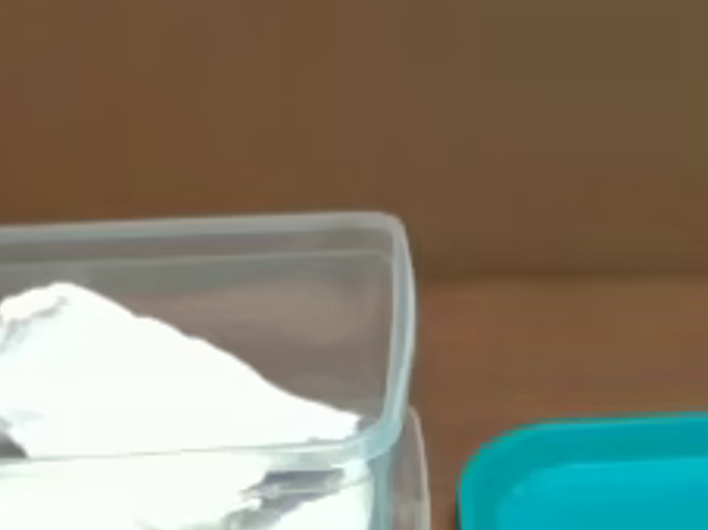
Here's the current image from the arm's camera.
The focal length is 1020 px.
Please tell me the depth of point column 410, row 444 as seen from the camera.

45.9 cm or so.

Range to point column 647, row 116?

57.7 cm from the camera.

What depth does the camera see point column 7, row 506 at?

I'd say 29.5 cm.

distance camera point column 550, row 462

Its depth is about 42.9 cm.

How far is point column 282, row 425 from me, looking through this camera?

41.0 cm from the camera.

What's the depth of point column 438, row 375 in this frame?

Depth: 52.1 cm.

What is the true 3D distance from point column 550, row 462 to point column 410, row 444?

roughly 6.6 cm

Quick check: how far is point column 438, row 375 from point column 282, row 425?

They're about 13.2 cm apart.

